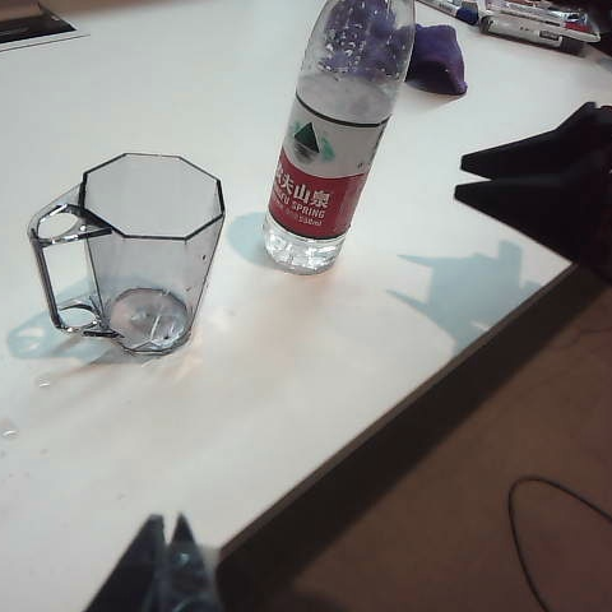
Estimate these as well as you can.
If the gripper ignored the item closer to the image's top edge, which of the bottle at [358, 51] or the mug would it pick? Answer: the mug
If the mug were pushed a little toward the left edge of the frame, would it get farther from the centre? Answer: yes
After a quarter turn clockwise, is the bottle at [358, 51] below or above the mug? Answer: below
